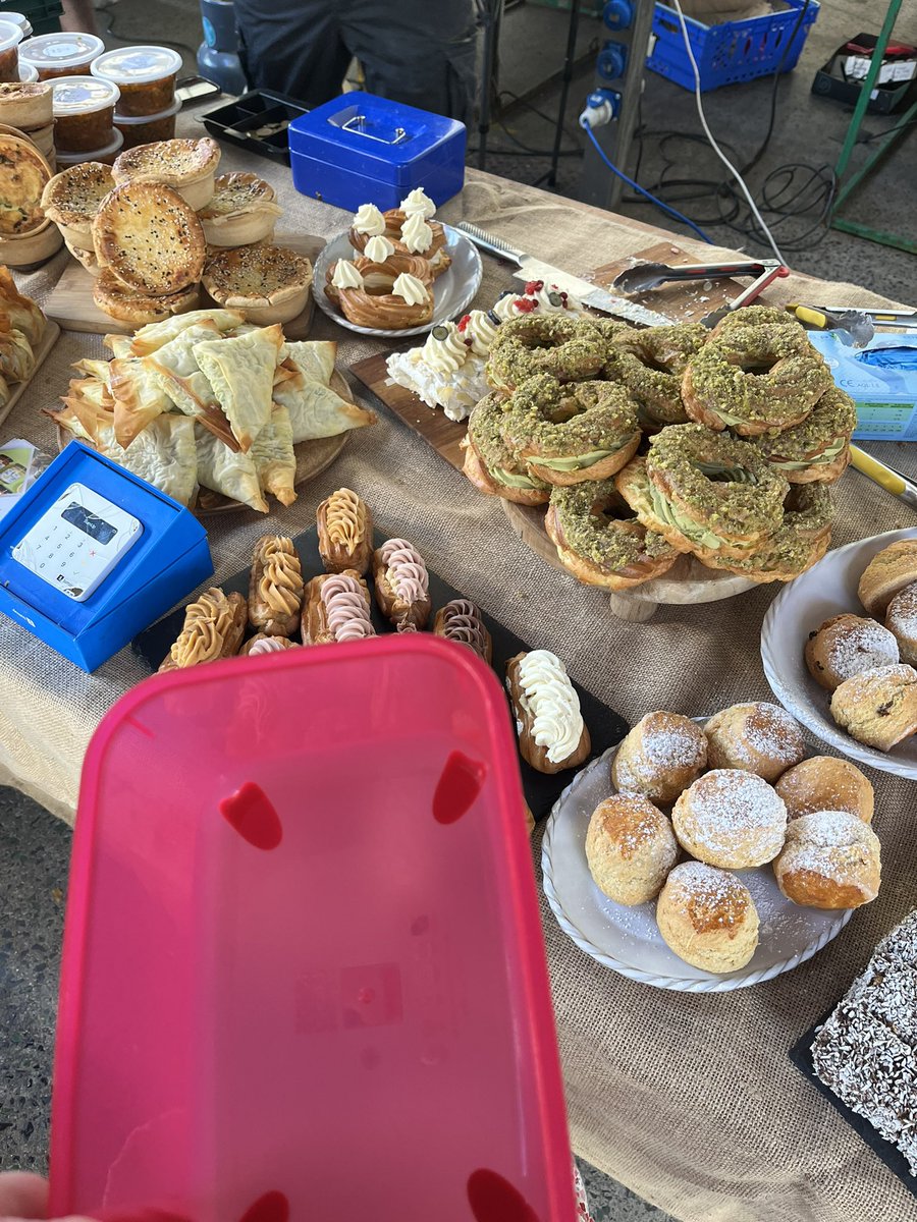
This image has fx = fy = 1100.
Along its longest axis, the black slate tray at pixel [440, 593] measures 39.1 cm.
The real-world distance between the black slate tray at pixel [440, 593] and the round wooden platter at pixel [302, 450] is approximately 24.0 cm.
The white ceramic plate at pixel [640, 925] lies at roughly 75.4 cm from the camera.
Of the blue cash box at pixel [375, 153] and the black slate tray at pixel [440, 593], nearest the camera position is the black slate tray.
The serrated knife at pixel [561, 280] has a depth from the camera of 121.6 cm.
